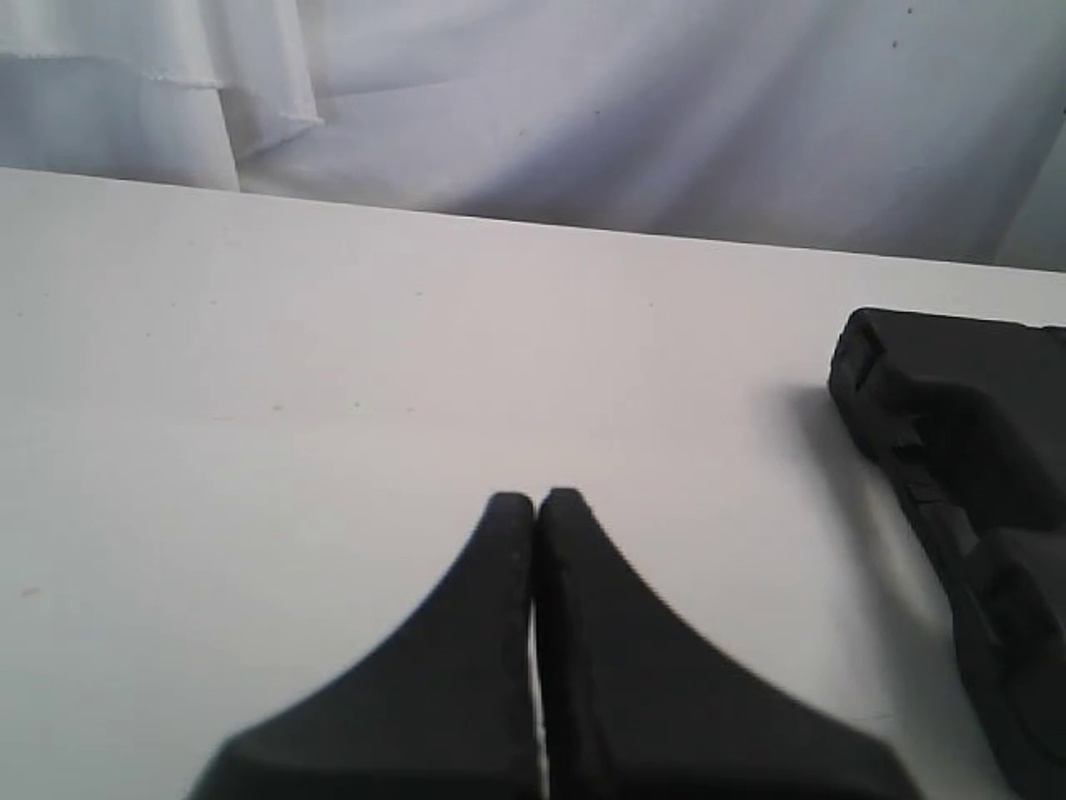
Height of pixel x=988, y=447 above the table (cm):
5
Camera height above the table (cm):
27
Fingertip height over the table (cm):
18
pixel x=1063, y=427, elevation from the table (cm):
6
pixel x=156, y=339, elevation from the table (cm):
0
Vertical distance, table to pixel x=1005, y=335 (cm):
6
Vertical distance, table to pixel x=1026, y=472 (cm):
5
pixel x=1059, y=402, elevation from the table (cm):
6
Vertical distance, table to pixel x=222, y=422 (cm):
0
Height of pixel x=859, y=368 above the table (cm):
4
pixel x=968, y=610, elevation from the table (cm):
4
